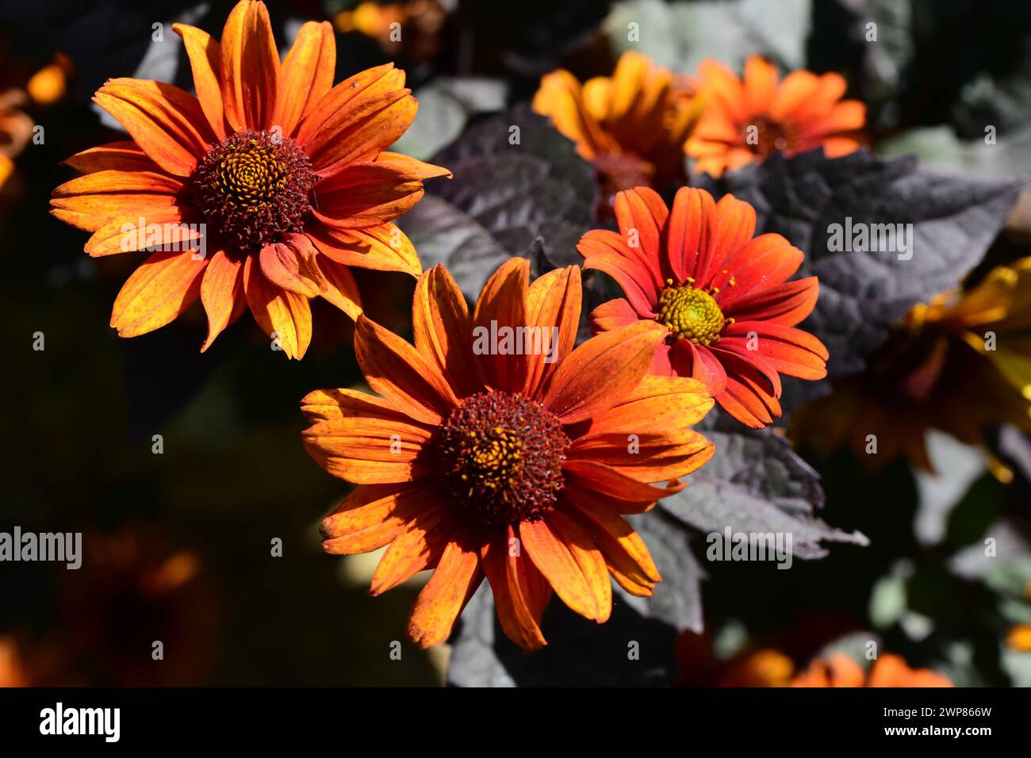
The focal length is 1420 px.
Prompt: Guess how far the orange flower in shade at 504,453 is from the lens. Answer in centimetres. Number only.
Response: 22.4

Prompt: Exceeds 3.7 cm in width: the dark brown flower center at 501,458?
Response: No

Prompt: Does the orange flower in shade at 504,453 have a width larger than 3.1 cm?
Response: Yes

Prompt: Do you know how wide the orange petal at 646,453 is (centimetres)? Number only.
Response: 0.7

